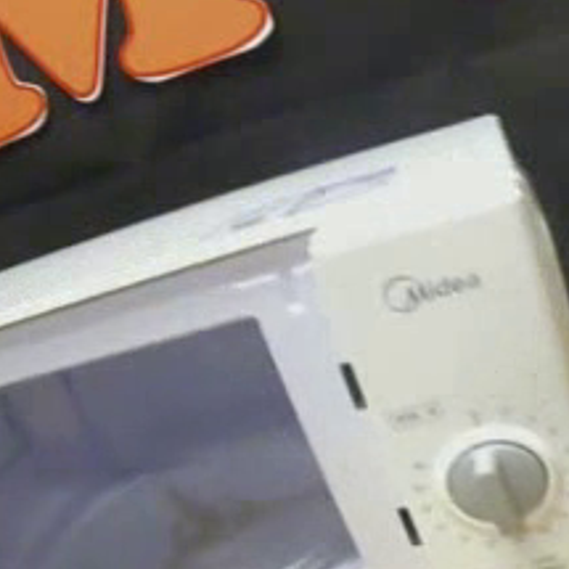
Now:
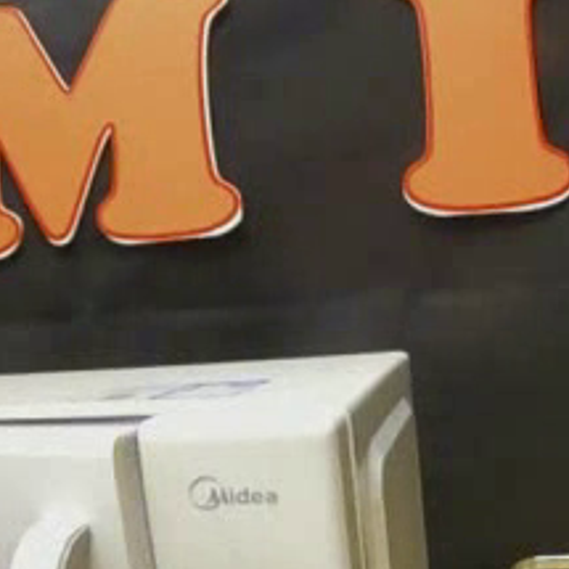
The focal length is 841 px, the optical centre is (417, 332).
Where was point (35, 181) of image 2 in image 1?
[46, 46]
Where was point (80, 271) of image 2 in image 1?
[118, 121]
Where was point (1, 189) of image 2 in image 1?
[12, 64]
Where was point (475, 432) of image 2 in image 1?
out of view
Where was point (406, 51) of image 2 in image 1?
out of view
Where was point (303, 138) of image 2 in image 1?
out of view
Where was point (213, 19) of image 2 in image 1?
out of view
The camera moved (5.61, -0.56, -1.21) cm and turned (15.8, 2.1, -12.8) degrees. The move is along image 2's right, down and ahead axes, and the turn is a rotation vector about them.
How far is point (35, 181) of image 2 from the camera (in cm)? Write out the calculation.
Match in image 1: (46, 46)
Lens distortion: too large to triangulate
Estimated depth ≈ 74.1 cm
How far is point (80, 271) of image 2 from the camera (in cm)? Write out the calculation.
Match in image 1: (118, 121)
Lens distortion: too large to triangulate
Estimated depth ≈ 74.7 cm
